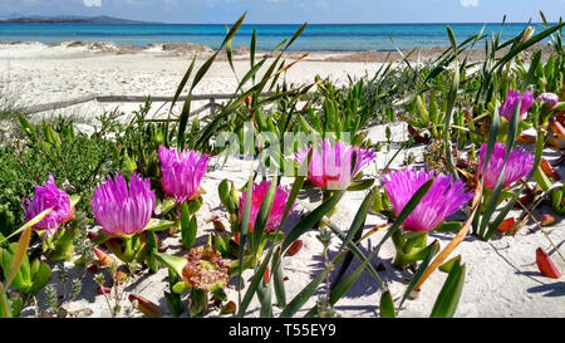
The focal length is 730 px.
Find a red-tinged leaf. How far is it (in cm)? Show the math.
Position in the image: (146, 305)
Edge pixels: (129, 295), (161, 315)
Size in pixels = √((161 - 129)² + (315 - 295)²) = 38 px
True size ≈ 3.7 cm
Depth = focal length × true size / size in pixels = 730 × 3.7 / 38 = 71.1 cm
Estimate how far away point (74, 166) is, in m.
0.989
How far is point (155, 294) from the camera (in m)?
0.784
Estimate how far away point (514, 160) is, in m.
0.849
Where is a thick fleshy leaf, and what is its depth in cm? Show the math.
Position in the image: (450, 293)
Edge pixels: (440, 317), (463, 264)
Size in pixels = √((463 - 440)² + (317 - 264)²) = 58 px
True size ≈ 5.0 cm
Depth = focal length × true size / size in pixels = 730 × 5.0 / 58 = 62.9 cm
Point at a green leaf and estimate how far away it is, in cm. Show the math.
Position in the image: (244, 238)
Edge pixels: (241, 313), (250, 176)
Size in pixels = √((250 - 241)² + (313 - 176)²) = 137 px
True size ≈ 12.8 cm
Depth = focal length × true size / size in pixels = 730 × 12.8 / 137 = 68.2 cm
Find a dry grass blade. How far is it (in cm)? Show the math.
Position in the image: (456, 238)
Edge pixels: (417, 290), (481, 186)
Size in pixels = √((481 - 417)² + (290 - 186)²) = 122 px
True size ≈ 12.0 cm
Depth = focal length × true size / size in pixels = 730 × 12.0 / 122 = 71.8 cm
